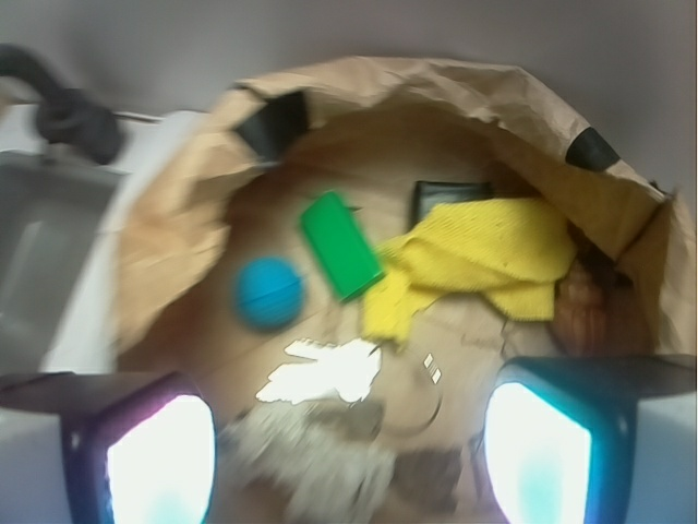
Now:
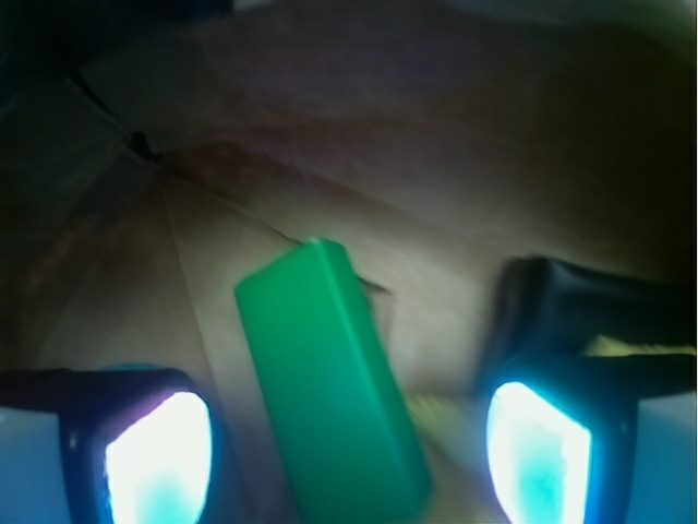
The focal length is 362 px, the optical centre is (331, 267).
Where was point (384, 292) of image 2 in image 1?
[359, 209]
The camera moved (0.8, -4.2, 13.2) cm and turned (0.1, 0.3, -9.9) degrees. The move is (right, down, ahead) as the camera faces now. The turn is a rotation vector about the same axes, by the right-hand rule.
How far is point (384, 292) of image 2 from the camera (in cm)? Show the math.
Same point in image 1: (359, 209)
Lens distortion: small
Corrected for the turn = (359, 209) rotated by (-0.1, -0.3, 9.9) degrees = (367, 215)
Parallax in y = 215 - 292 = -77 px
Pixels from centre = 215 - 267 = -52 px
Depth = (focal length * move down - pixels from centre * move ahead) / parallax = (362 * (-4.2) - (-52) * 13.2) / (-77) = (-1520.4 - (-686.4)) / (-77) = -834 / (-77) = 10.8 cm
